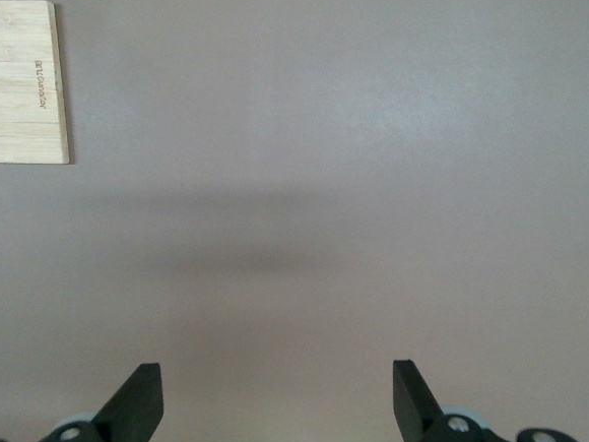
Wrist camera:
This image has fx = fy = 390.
point (507,35) z distance from camera: 21 inches
depth of point (79,29): 23 inches
real distance point (218,226) to point (79,29): 14 inches
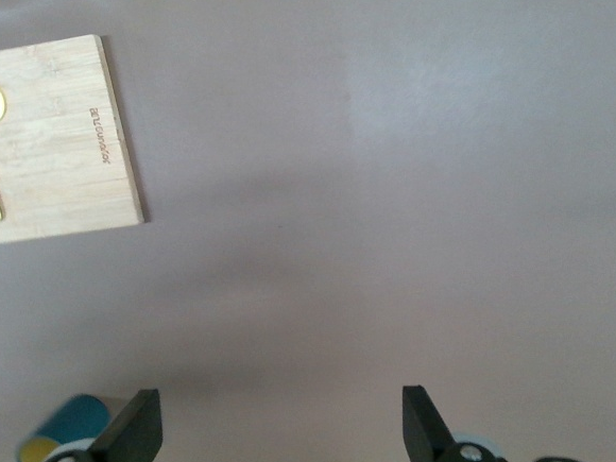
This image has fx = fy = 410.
point (601,183) z distance from camera: 20 inches
depth of point (372,376): 23 inches
real distance point (599,137) to point (221,79): 18 inches
